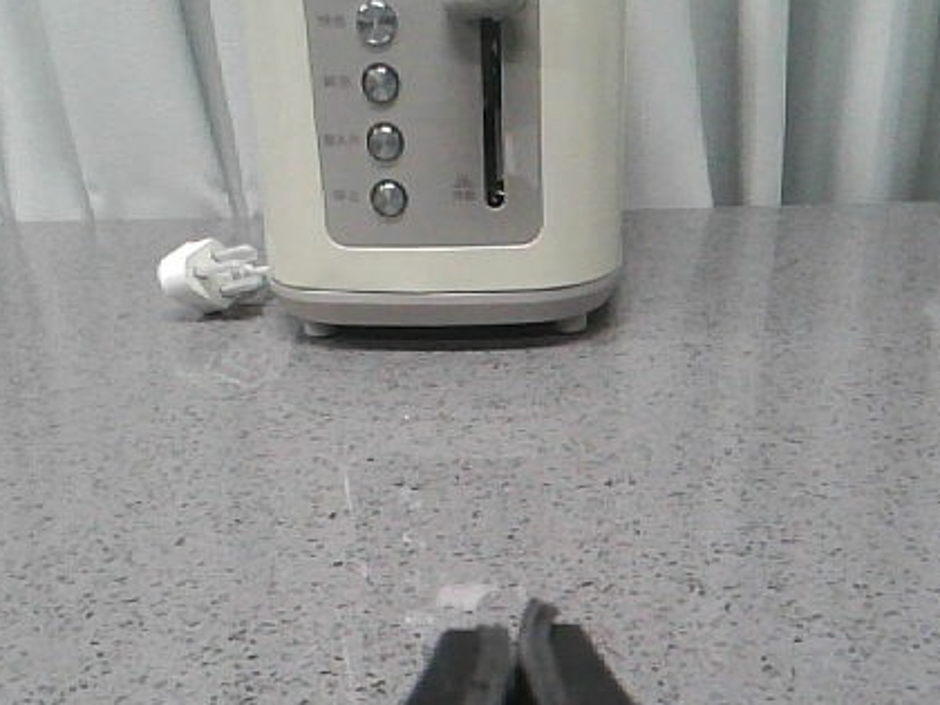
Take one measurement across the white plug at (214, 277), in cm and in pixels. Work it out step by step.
Actual size: about 3.1 cm
Opposite edges: (194, 243), (230, 305)
Size in pixels = sqrt((230 - 194)^2 + (305 - 243)^2) = 72 px
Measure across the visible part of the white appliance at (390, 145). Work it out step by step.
Actual size: about 13.8 cm
Opposite edges: (260, 145), (621, 145)
Size in pixels = 621 - 260 = 361 px
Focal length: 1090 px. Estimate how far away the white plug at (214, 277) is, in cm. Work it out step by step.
Distance from the camera = focal length * actual size / size in pixels = 1090 * 3.1 / 72 = 46.9 cm
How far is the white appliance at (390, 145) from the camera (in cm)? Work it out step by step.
Distance from the camera = focal length * actual size / size in pixels = 1090 * 13.8 / 361 = 41.7 cm
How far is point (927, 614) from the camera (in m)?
0.267
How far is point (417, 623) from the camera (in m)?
0.269
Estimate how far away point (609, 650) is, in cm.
25.7
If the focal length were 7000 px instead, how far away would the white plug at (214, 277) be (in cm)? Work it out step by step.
Distance from the camera = focal length * actual size / size in pixels = 7000 * 3.1 / 72 = 301.4 cm
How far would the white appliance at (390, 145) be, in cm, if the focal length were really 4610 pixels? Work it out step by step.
Distance from the camera = focal length * actual size / size in pixels = 4610 * 13.8 / 361 = 176.2 cm
